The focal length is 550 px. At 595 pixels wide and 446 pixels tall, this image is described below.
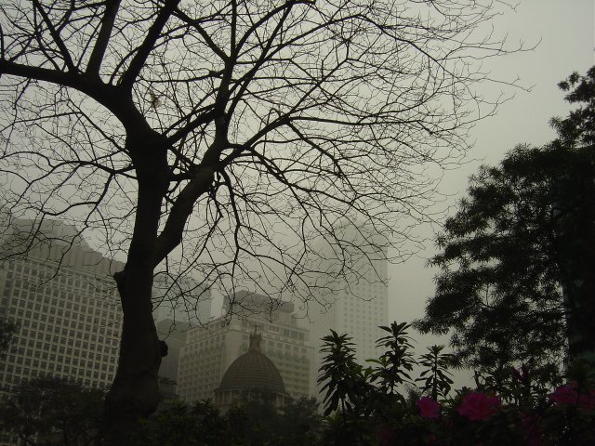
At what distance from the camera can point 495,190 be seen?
10.2 meters

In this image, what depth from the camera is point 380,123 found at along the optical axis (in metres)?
4.57

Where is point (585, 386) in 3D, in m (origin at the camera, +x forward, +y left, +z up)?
(2.04, -1.06, -0.60)

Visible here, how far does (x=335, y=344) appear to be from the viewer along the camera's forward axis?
118 inches

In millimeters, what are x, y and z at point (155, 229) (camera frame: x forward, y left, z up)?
(3756, 960, -47)

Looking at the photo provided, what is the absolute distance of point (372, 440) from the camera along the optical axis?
2.63 m

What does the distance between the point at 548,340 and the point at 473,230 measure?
2308 millimetres

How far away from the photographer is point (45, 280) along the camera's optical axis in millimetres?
5805

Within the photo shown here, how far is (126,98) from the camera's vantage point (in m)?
3.87

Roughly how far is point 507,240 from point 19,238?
763 cm

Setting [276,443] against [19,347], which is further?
[19,347]

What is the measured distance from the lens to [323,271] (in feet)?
17.2

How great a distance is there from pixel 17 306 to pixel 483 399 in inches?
2810

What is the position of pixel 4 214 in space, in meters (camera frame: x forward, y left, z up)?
(5.13, 2.71, 0.08)

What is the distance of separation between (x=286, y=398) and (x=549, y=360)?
47345 mm

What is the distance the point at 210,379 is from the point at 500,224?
242 feet

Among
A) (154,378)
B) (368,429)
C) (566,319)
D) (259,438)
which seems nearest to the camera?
(368,429)

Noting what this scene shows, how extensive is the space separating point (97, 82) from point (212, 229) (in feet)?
7.19

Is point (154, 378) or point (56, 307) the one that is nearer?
point (154, 378)

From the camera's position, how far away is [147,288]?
364 centimetres

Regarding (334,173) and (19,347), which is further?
(19,347)

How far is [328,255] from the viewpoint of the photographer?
249 inches

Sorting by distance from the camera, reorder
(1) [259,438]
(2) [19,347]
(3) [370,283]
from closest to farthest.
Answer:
1. (1) [259,438]
2. (3) [370,283]
3. (2) [19,347]
